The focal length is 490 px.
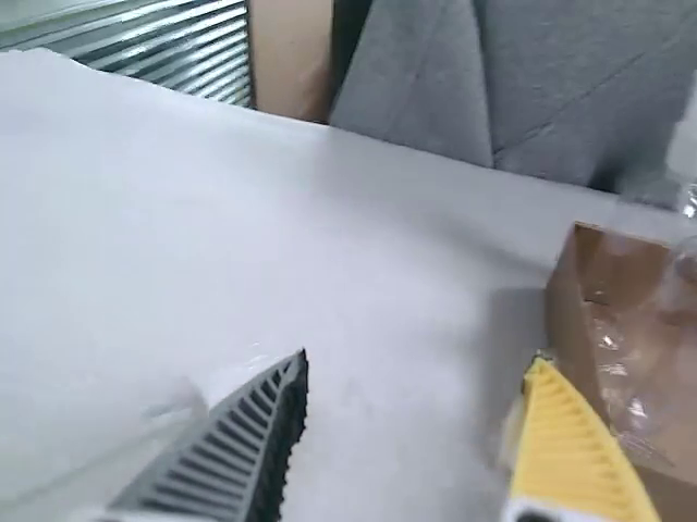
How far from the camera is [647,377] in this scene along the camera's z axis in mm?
271

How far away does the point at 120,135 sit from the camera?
0.423m

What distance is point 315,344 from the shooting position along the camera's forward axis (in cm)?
26.7

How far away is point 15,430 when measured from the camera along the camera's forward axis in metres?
0.209

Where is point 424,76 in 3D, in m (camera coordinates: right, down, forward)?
(0.060, -0.149, 0.394)

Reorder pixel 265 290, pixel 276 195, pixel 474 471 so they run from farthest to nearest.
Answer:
pixel 276 195 → pixel 265 290 → pixel 474 471

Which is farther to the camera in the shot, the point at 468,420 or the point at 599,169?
the point at 599,169

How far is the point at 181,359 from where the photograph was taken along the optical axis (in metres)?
0.248

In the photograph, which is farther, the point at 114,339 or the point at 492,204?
the point at 492,204

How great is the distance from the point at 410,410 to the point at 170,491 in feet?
0.583

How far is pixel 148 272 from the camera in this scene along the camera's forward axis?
295 millimetres

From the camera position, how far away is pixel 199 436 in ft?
0.293

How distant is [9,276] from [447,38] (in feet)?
1.069

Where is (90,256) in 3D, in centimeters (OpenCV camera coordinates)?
(-15.7, -0.4, 30.0)

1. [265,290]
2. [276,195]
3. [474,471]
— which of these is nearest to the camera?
[474,471]

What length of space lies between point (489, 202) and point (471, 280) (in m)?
0.108

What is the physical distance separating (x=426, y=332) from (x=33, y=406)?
198 mm

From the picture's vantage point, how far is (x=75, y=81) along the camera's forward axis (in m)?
0.499

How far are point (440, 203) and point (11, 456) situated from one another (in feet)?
1.044

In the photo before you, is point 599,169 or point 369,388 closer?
point 369,388

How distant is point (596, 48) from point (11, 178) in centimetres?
42.5

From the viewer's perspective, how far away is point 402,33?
0.371 metres

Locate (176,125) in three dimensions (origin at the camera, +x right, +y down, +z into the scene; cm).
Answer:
(-15.8, -12.5, 45.1)
